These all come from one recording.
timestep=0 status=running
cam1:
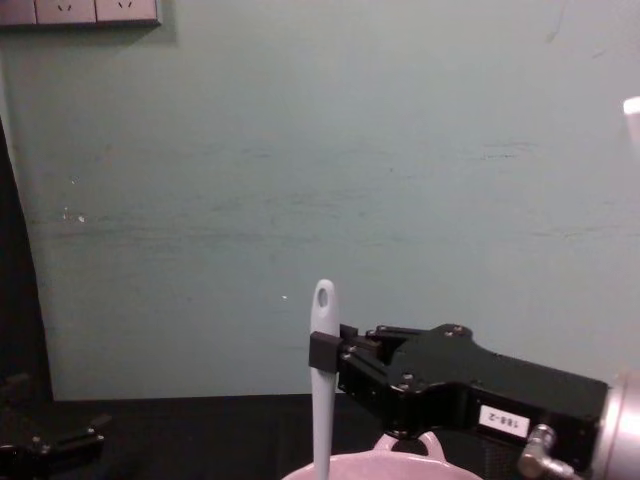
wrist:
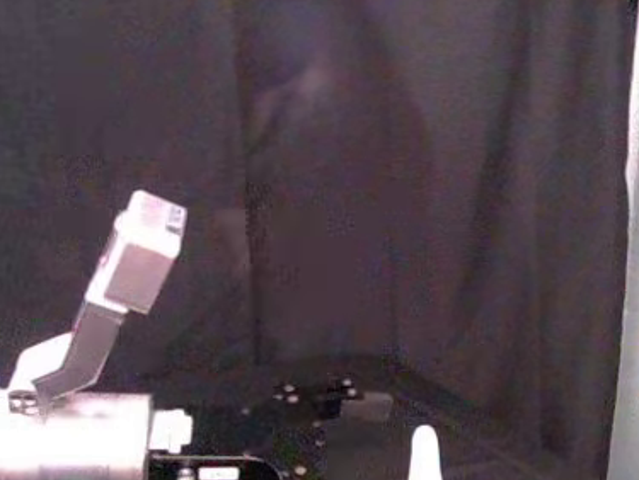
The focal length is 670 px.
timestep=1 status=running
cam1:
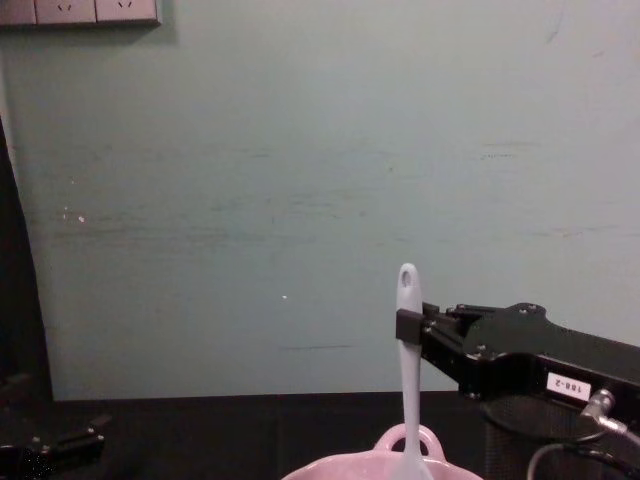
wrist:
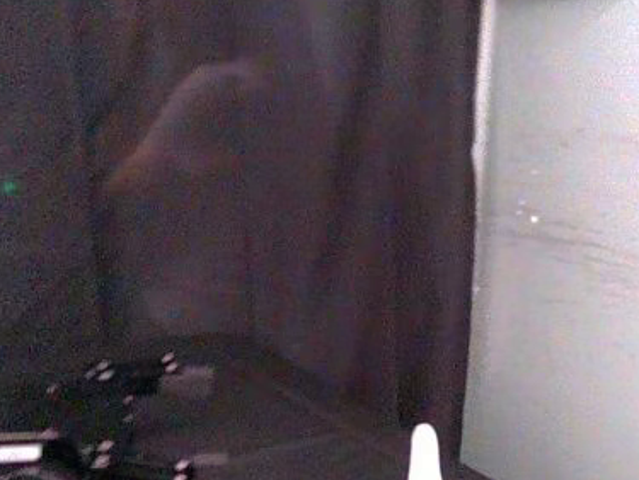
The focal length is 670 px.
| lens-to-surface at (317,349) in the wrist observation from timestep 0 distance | 90.7 cm. |
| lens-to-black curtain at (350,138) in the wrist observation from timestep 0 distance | 84.3 cm. |
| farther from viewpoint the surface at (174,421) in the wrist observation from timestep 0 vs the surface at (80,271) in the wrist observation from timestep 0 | The surface at (80,271) in the wrist observation from timestep 0. |
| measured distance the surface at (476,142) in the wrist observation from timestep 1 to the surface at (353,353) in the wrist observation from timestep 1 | 34.3 cm. |
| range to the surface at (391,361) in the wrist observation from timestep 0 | 89.5 cm. |
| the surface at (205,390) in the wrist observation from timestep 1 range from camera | 45.4 cm. |
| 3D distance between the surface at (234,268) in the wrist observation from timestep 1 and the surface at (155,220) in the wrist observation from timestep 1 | 12.0 cm. |
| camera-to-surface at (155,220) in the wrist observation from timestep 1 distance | 85.8 cm. |
